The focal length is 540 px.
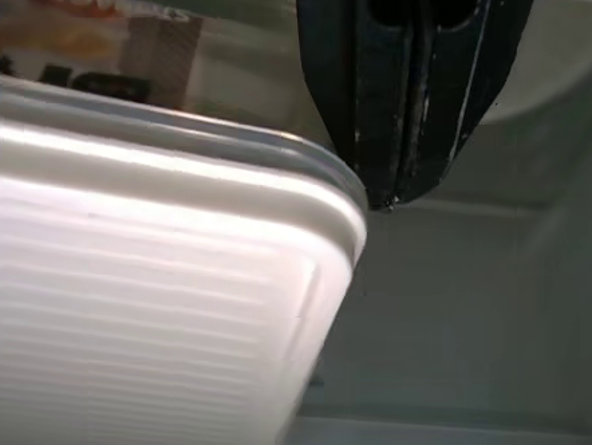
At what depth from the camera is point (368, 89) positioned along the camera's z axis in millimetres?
77

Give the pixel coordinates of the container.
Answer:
(131, 307)

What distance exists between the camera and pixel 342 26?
0.233 ft

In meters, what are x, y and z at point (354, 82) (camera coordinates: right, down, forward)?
(0.008, -0.020, 0.077)

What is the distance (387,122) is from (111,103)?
57 mm

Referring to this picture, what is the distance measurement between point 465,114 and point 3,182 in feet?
0.276

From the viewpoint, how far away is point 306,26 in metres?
0.072

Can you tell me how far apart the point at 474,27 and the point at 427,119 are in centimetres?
1.5

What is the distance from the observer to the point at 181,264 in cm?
12.5

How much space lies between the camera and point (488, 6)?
6.6 centimetres

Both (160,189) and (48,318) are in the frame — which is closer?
(160,189)

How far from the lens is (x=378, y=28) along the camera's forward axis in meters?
0.069

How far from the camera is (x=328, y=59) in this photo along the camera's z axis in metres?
0.075

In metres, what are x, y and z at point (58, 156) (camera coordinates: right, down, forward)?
(-0.043, -0.012, 0.103)

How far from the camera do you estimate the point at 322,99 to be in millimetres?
81

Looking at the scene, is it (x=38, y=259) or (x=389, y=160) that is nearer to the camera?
(x=389, y=160)

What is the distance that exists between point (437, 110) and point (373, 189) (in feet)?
0.077
